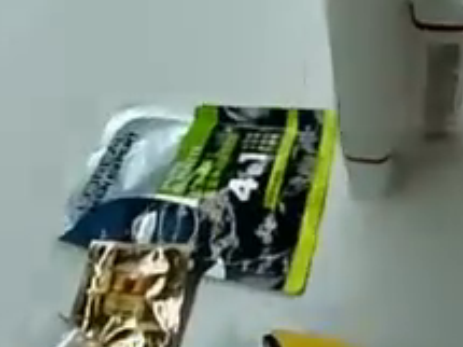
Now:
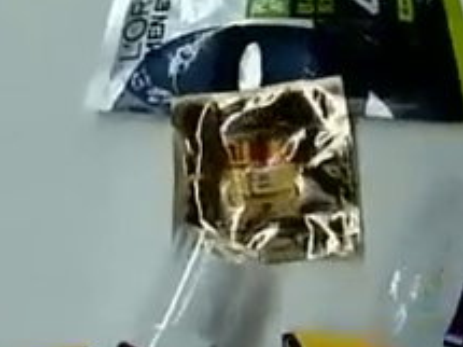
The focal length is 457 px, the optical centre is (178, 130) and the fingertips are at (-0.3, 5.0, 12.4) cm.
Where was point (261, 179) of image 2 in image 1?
[125, 301]
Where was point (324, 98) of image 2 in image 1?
[182, 257]
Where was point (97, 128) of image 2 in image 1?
[51, 250]
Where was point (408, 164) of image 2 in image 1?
[229, 312]
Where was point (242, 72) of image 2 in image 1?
[139, 230]
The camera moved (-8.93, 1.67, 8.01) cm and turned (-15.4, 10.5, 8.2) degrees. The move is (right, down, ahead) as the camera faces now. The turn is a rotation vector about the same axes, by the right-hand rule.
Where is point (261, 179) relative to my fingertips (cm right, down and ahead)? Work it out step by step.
In image 1: (125, 301)
Lens distortion: large, but it has little effect on this depth
Without the rotation = (125, 301) rotated by (15.4, -10.5, -8.2) degrees = (59, 186)
Shift in x = 59 − 261 = -202 px
Pixels from centre = 59 − 178 = -119 px
Depth = (focal length × move right − pixels from centre × move ahead) ÷ shift = (457 × (-8.93) − (-119) × 8.01) ÷ (-202) = (-4081.01 − (-953.19)) ÷ (-202) = -3127.82 ÷ (-202) = 15.5 cm
Right of the camera = (x − centre x) × depth ÷ focal length = (261 − 178) × 15.5 ÷ 457 = 2.8 cm
Down from the camera = (y − centre y) × depth ÷ focal length = (179 − 130) × 15.5 ÷ 457 = 1.7 cm
From the fingertips = (right, down, depth) − fingertips = (2.8, 1.7, 15.5) − (-0.3, 5.0, 12.4) = (3.1, -3.3, 3.1) cm
Between the fingers? no
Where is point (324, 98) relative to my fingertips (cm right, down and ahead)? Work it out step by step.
In image 1: (182, 257)
Lens distortion: small
Without the rotation = (182, 257) rotated by (15.4, -10.5, -8.2) degrees = (108, 136)
Shift in x = 108 − 324 = -216 px
Pixels from centre = 108 − 178 = -70 px
Depth = (focal length × move right − pixels from centre × move ahead) ÷ shift = (457 × (-8.93) − (-70) × 8.01) ÷ (-216) = (-4081.01 − (-560.7)) ÷ (-216) = -3520.31 ÷ (-216) = 16.3 cm
Right of the camera ≈ 5.4 cm
Down from the camera ≈ -1.2 cm
From the fingertips = (right, down, depth) − fingertips = (5.4, -1.2, 16.3) − (-0.3, 5.0, 12.4) = (5.7, -6.2, 3.9) cm
Between the fingers? no
